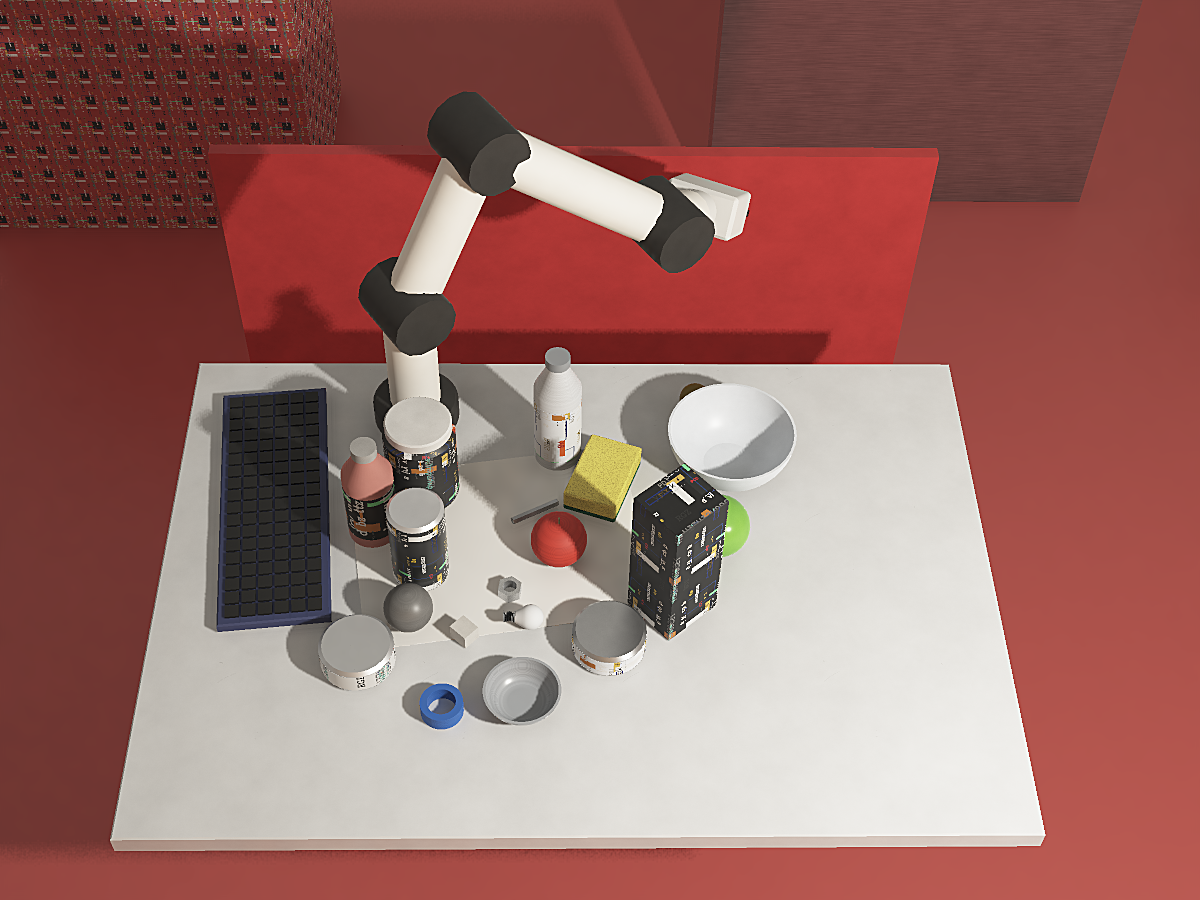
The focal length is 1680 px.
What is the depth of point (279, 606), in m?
1.93
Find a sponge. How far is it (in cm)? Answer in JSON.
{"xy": [602, 478], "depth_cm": 204.4}
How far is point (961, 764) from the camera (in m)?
1.83
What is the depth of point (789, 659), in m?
1.92
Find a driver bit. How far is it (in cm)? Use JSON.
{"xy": [534, 511], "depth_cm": 203.7}
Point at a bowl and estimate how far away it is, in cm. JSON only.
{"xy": [522, 691], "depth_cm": 187.8}
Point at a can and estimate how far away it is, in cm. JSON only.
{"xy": [609, 637], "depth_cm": 188.9}
